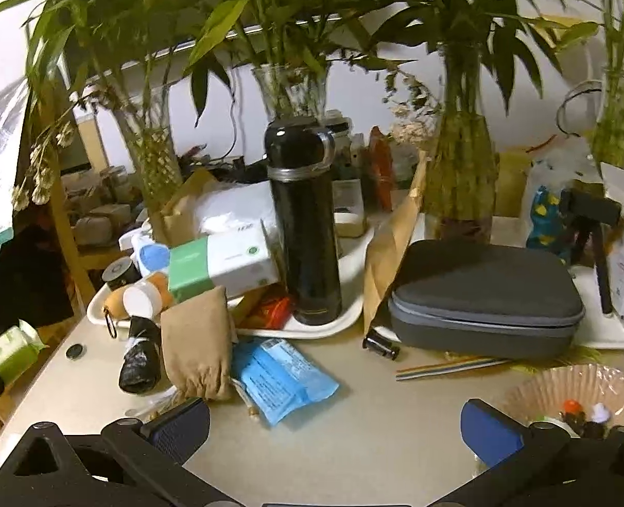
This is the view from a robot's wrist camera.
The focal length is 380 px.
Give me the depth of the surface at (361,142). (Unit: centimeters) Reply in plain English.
I'd say 85.1 centimetres.
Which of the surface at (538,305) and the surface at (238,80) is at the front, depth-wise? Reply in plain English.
It's the surface at (538,305).
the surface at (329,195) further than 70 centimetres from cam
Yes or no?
No.
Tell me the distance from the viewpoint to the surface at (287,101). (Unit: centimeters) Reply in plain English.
45.5 centimetres from the camera.
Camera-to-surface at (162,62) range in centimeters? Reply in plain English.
50.5 centimetres or so.
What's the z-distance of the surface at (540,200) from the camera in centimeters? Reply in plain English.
Close to 44.7 centimetres.
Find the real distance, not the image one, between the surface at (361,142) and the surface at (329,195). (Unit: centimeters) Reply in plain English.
50.8 centimetres or so.
